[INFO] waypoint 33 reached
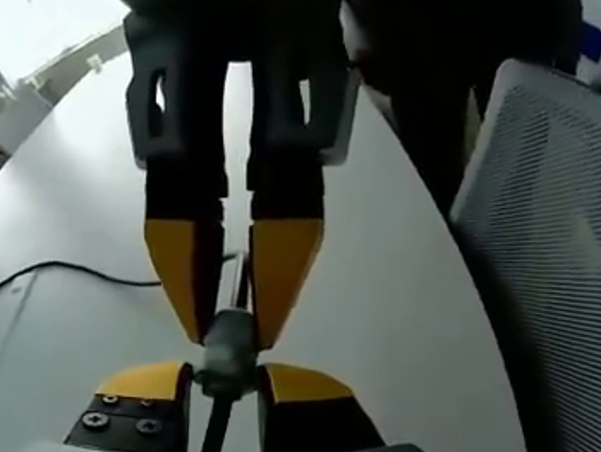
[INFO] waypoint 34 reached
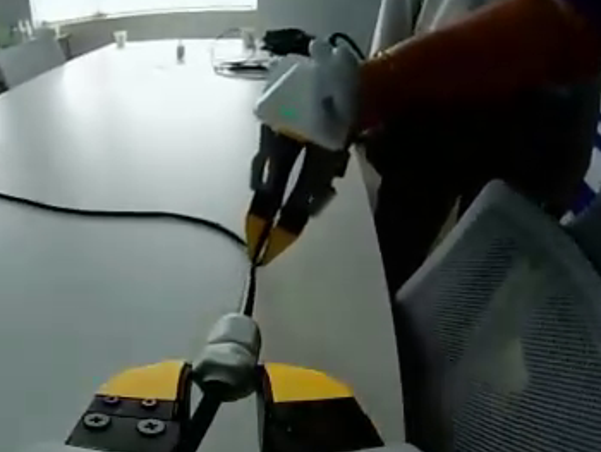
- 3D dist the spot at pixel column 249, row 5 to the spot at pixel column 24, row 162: 6.7 feet
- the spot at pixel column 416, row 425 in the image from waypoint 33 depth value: 0.7 feet
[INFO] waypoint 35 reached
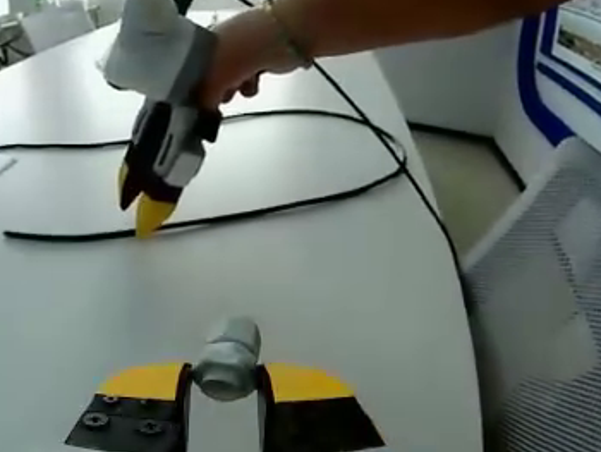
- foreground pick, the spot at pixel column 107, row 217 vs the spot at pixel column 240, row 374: the spot at pixel column 240, row 374
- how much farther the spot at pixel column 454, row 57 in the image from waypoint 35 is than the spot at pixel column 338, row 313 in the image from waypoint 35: 6.1 feet
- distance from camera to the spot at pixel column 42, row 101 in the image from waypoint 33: 4.5 feet
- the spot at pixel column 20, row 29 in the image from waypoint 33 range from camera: 6.0 feet
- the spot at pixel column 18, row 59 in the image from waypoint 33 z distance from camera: 6.5 feet
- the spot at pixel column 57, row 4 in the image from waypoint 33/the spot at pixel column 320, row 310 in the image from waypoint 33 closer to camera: the spot at pixel column 320, row 310 in the image from waypoint 33
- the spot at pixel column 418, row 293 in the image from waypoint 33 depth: 1.0 feet
